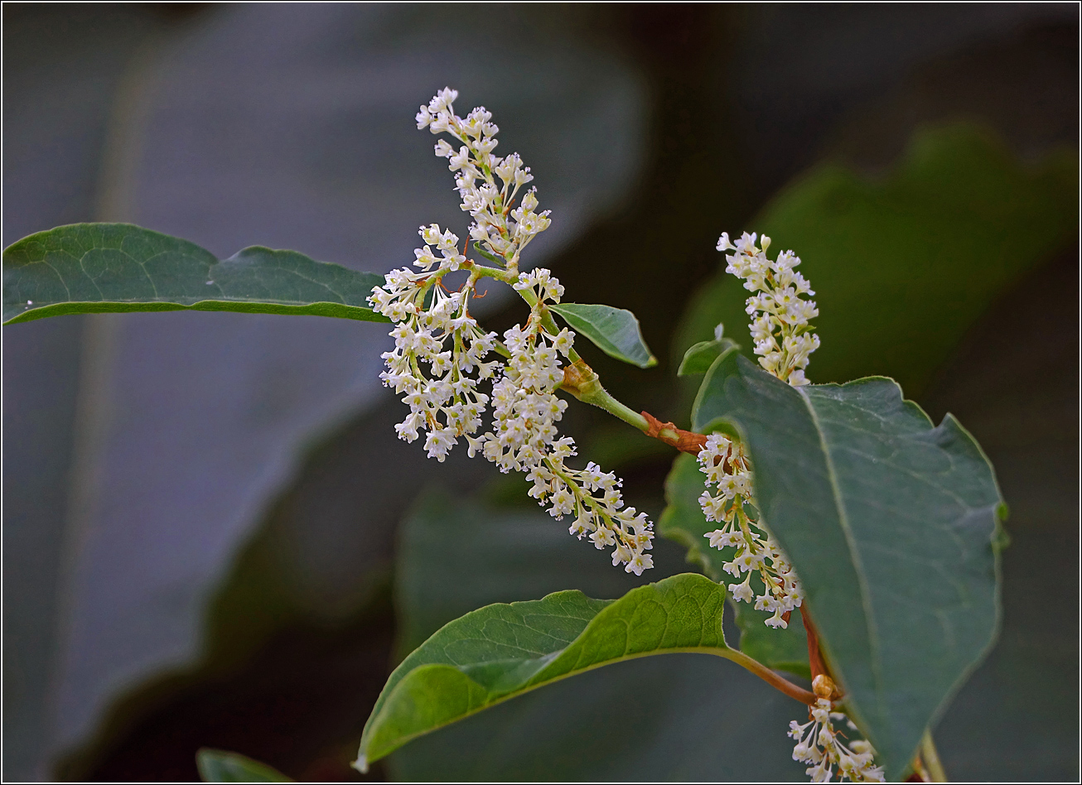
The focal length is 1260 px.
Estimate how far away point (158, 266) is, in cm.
23.0
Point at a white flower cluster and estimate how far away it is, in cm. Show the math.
Position in the image: (544, 445)
Edge pixels: (514, 285), (614, 565)
Apparent size = √((614 - 514)² + (565 - 285)²) = 297 px
Physical size ≈ 4.9 cm
Distance = focal length · physical size / apparent size = 1260 · 4.9 / 297 = 20.8 cm
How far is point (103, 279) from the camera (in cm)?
22.6
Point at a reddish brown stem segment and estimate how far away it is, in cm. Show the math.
Position in the image: (674, 435)
Edge pixels: (642, 414), (703, 446)
Apparent size = √((703 - 642)² + (446 - 414)²) = 69 px
Physical size ≈ 1.2 cm
Distance = focal length · physical size / apparent size = 1260 · 1.2 / 69 = 21.9 cm
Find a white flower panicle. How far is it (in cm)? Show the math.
Position in the image: (464, 347)
Edge pixels: (421, 109), (625, 568)
Apparent size = √((625 - 421)² + (568 - 109)²) = 502 px
Physical size ≈ 8.4 cm
Distance = focal length · physical size / apparent size = 1260 · 8.4 / 502 = 21.1 cm
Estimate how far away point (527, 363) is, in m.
0.20
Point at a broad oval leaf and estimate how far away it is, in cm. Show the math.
Position in the image: (537, 651)
Edge pixels: (374, 706), (725, 589)
Apparent size = √((725 - 374)² + (706 - 589)²) = 370 px
Physical size ≈ 6.3 cm
Distance = focal length · physical size / apparent size = 1260 · 6.3 / 370 = 21.5 cm
